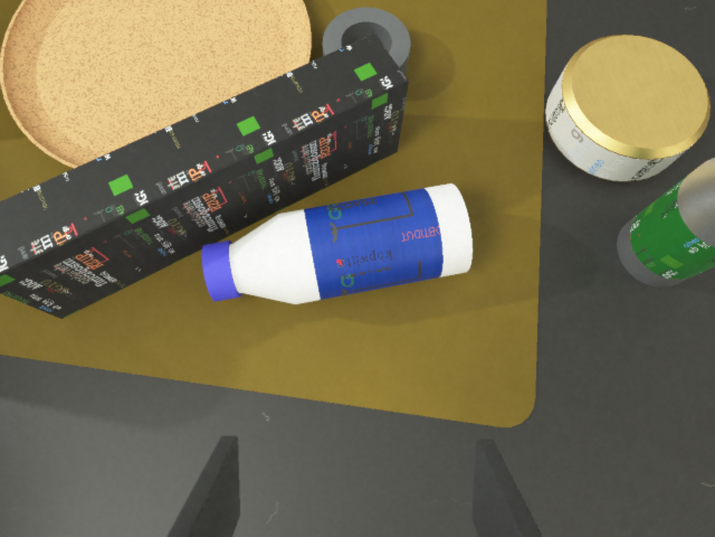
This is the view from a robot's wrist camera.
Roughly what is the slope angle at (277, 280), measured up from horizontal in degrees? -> 50
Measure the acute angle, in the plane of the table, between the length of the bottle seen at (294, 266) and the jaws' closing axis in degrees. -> 12
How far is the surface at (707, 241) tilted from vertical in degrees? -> 1
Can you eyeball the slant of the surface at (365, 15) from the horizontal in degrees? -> 0
